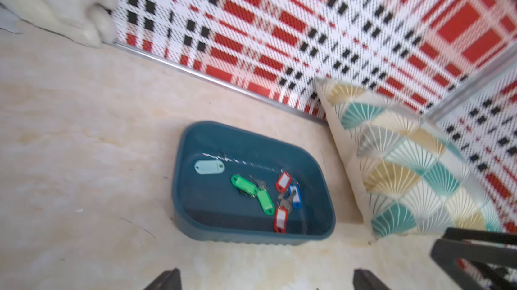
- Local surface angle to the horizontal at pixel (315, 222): 85°
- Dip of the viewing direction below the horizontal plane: 40°
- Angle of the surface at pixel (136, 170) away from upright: 90°
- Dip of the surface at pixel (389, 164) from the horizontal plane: 43°
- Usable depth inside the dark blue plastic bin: 0.064m
